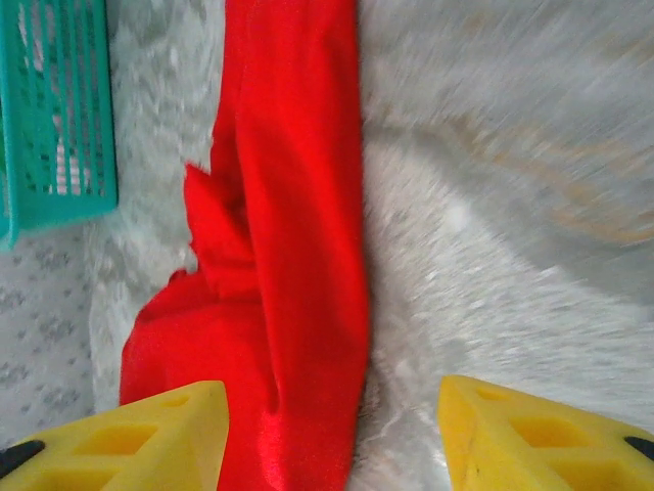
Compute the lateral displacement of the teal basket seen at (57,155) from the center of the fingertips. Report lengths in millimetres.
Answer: 284 millimetres left
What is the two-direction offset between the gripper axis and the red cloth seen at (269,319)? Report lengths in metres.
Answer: 0.027 metres left / 0.032 metres down
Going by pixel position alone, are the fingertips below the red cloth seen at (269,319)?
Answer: yes
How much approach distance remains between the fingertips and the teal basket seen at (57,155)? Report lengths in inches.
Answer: about 13.7 inches
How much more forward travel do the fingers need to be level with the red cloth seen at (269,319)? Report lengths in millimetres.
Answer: about 76 millimetres
